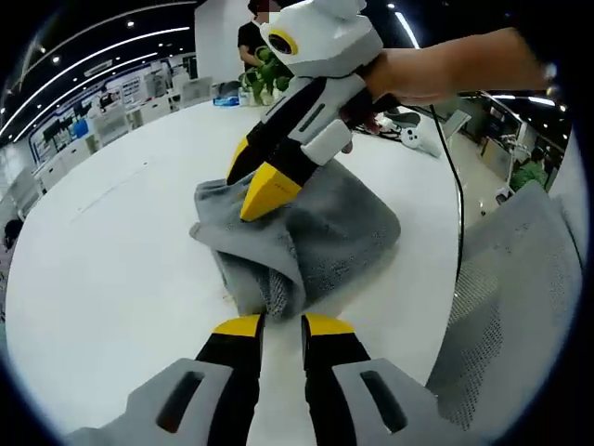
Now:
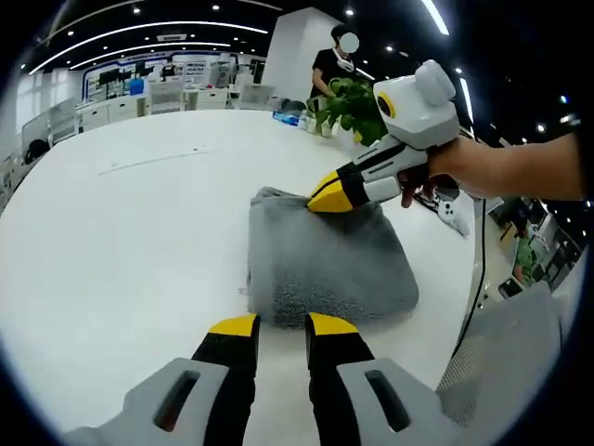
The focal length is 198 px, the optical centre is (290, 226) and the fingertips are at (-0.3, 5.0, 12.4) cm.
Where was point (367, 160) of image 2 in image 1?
[277, 113]
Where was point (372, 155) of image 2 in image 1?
[281, 106]
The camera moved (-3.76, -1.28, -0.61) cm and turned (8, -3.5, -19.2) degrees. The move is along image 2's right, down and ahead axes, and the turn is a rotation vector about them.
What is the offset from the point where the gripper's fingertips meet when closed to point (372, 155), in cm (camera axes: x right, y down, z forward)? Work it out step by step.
Same point in image 1: (281, 106)
Lens distortion: too large to triangulate
Estimated depth ≈ 19.8 cm
Right of the camera ≈ 9.2 cm
Down from the camera ≈ -8.0 cm
From the fingertips = (right, down, depth) - fingertips = (9.2, -8.0, 19.8) - (-0.3, 5.0, 12.4) = (9.5, -13.0, 7.4) cm
Between the fingers? no
